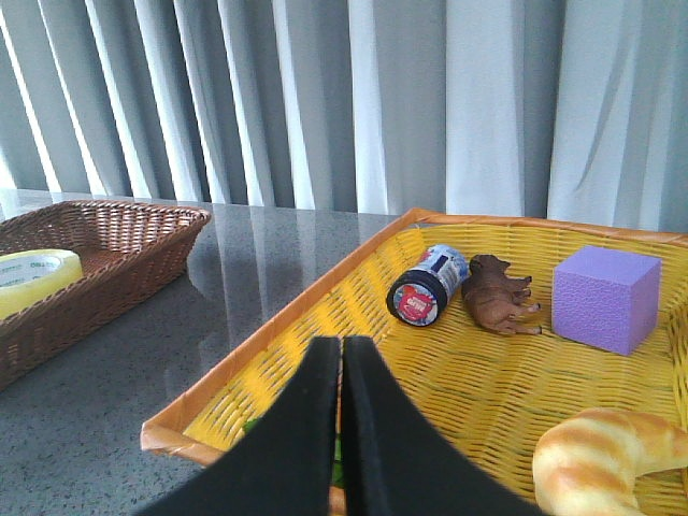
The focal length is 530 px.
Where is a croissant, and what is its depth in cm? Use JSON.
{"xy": [588, 459], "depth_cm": 26.6}
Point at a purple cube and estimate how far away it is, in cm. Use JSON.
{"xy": [605, 289], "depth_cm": 39.9}
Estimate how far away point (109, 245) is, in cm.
69.2
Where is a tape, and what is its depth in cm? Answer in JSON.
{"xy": [23, 273], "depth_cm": 55.3}
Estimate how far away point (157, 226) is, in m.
0.656
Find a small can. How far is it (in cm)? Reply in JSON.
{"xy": [419, 296], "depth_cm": 44.6}
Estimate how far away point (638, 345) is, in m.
0.418
